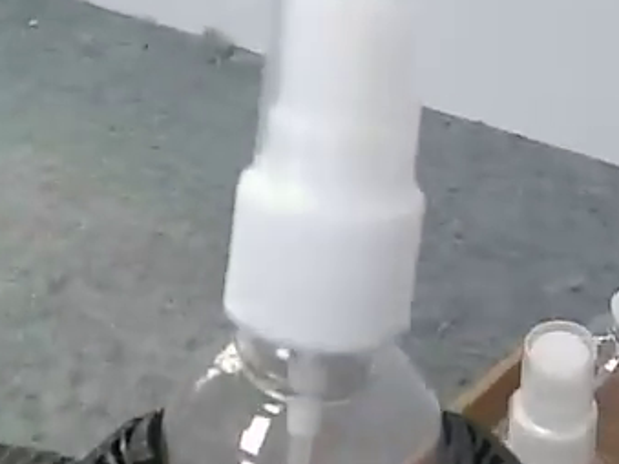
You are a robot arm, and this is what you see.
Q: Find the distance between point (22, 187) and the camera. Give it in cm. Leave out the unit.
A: 54.4
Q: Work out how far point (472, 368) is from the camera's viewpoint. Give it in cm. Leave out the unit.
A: 45.2
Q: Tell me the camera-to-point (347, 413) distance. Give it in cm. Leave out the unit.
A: 11.0
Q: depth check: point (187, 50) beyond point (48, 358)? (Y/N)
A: Y
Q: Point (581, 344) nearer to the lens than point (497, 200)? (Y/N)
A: Y
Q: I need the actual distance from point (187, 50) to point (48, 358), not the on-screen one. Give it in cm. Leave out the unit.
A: 31.1
